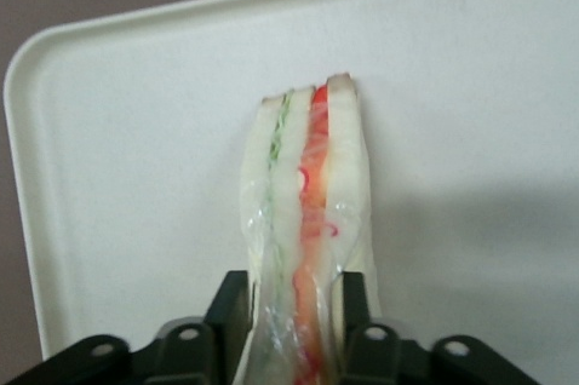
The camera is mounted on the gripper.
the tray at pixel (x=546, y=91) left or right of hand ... Right.
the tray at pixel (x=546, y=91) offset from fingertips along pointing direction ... 0.06 m.
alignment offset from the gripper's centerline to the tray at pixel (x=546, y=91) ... Right by 0.11 m / up by 0.07 m.
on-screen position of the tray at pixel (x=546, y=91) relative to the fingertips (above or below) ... Above.
